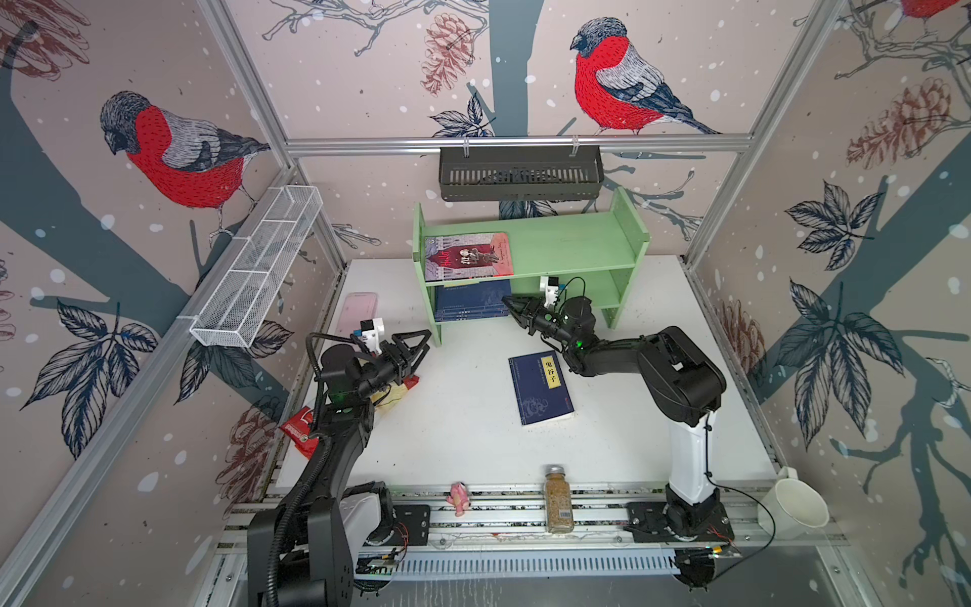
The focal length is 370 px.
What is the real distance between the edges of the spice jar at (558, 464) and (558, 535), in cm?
12.9
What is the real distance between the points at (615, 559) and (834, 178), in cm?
85.6
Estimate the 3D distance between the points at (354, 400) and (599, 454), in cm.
55.6
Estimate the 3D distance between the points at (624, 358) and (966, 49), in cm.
63.9
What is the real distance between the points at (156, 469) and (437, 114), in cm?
89.7
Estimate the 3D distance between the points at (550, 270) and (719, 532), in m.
0.612
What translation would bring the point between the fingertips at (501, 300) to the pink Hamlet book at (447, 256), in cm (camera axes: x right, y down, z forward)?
-12.4, -10.1, -5.5
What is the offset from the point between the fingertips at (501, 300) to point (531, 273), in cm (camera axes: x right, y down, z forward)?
6.7, -6.1, -7.9
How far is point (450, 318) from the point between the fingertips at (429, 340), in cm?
12.8
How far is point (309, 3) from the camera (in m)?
0.739
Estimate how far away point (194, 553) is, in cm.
67.6
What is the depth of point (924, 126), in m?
0.559
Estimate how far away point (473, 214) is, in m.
1.140
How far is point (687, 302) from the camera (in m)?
1.126
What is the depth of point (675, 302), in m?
1.124
